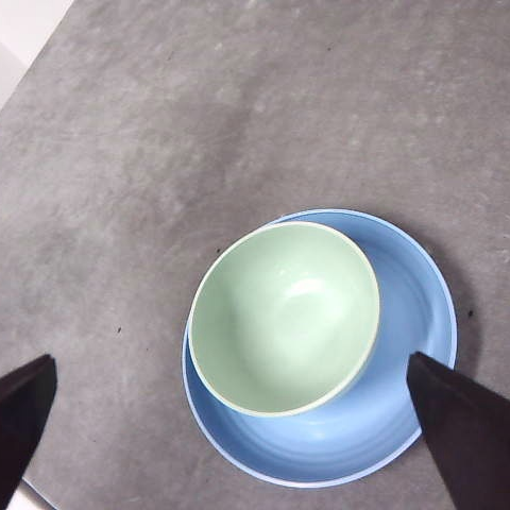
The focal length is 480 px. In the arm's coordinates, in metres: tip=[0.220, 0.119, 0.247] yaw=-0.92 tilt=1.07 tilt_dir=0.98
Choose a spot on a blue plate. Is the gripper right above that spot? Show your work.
Blue plate: pixel (335, 443)
Spot straight below the gripper: (424, 494)
Gap right in the picture ≈ -0.049 m
Gap up in the picture ≈ 0.032 m
Picture right, in the arm's axes = (cos(yaw), sin(yaw)) = (cos(-0.92), sin(-0.92)) = (0.606, -0.796)
Picture up, in the arm's axes = (-sin(yaw), cos(yaw)) = (0.796, 0.606)
Move = gap right * picture right + gap up * picture up = -0.049 * (0.606, -0.796) + 0.032 * (0.796, 0.606) = (-0.004, 0.058) m
New position = tip + move = (0.220, 0.119) + (-0.004, 0.058) = (0.216, 0.177) m
Distance to move = sqrt((-0.004)^2 + 0.058^2) = 0.058 m
Lined up (within 0.02 m)? 0.058 >= 0.02, so no
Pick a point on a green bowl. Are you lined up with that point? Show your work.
Green bowl: pixel (283, 324)
Spot straight below the gripper: (424, 494)
Gap right in the picture ≈ -0.075 m
Gap up in the picture ≈ 0.119 m
Picture right, in the arm's axes = (cos(yaw), sin(yaw)) = (cos(-0.92), sin(-0.92)) = (0.606, -0.796)
Picture up, in the arm's axes = (-sin(yaw), cos(yaw)) = (0.796, 0.606)
Move = gap right * picture right + gap up * picture up = -0.075 * (0.606, -0.796) + 0.119 * (0.796, 0.606) = (0.049, 0.132) m
New position = tip + move = (0.220, 0.119) + (0.049, 0.132) = (0.269, 0.251) m
Distance to move = sqrt(0.049^2 + 0.132^2) = 0.141 m
Lined up (within 0.02 m)? 0.141 >= 0.02, so no
